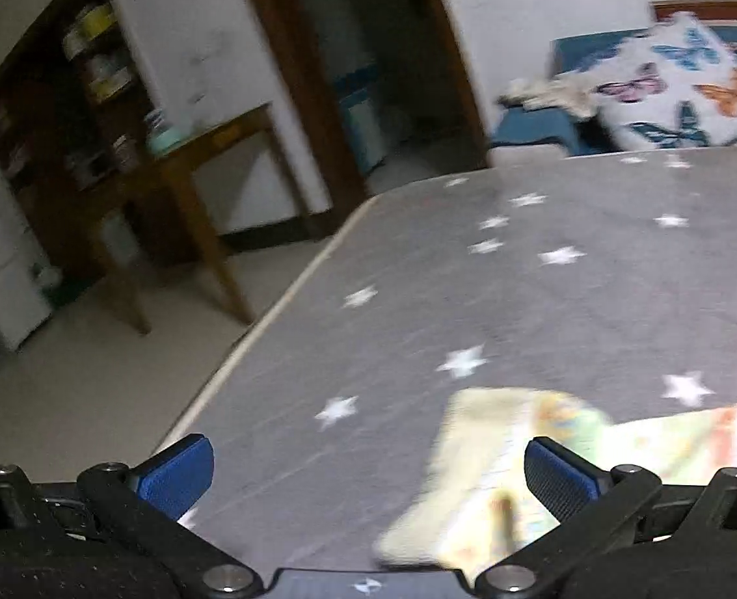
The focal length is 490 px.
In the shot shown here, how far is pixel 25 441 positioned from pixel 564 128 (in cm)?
274.3

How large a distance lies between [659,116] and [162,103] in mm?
2407

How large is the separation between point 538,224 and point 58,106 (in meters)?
3.898

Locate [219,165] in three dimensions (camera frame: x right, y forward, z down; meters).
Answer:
(-0.814, 2.495, -0.739)

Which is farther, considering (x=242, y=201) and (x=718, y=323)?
(x=242, y=201)

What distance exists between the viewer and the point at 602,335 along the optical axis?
0.752 feet

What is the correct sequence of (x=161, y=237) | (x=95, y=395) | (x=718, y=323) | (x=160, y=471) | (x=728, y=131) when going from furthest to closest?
(x=161, y=237) → (x=95, y=395) → (x=728, y=131) → (x=718, y=323) → (x=160, y=471)

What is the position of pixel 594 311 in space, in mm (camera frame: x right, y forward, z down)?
(125, 247, 6)

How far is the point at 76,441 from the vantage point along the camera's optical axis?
1811 millimetres

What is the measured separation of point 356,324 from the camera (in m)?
0.334

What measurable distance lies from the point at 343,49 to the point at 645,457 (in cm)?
390.1

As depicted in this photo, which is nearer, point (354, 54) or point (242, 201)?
point (242, 201)

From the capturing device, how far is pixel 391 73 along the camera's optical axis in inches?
135.86

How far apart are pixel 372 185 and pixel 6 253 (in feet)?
10.381

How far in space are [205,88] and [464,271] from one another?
7.819ft

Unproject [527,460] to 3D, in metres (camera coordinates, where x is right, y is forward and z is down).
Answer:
(0.046, 0.129, 0.046)

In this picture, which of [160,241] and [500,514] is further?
[160,241]

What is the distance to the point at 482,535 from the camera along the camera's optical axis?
15.6cm

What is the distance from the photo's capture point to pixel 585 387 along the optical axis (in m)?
0.207

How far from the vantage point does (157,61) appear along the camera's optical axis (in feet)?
7.332

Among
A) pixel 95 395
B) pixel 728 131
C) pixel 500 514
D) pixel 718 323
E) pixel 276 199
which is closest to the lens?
pixel 500 514

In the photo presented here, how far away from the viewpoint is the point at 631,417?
0.180 meters

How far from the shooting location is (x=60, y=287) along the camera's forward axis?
3.634m
